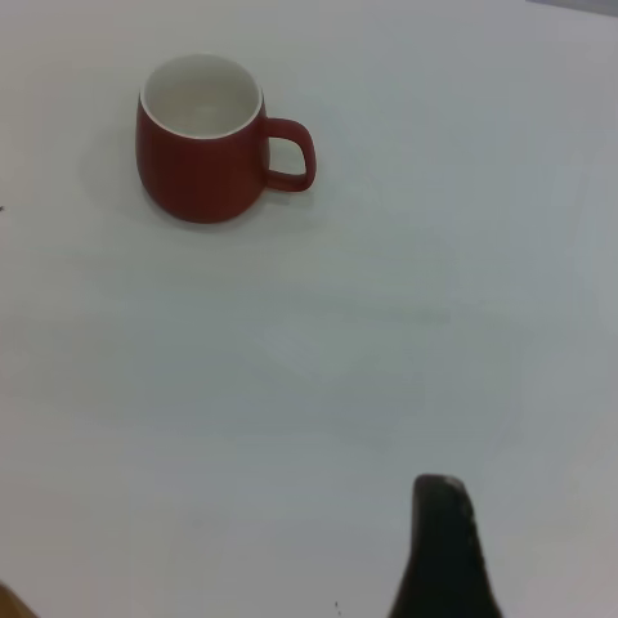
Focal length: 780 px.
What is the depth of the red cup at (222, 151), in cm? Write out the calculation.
Real size ≈ 11.2 cm
Edge pixels: (186, 56), (245, 209)
Size in the image = sqrt((245 - 186)^2 + (209 - 56)^2) = 164 px
Depth = focal length * real size / size in the image = 780 * 11.2 / 164 = 53.3 cm
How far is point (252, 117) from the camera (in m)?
0.512
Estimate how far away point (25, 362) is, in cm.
50.0
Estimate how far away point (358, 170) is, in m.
0.600
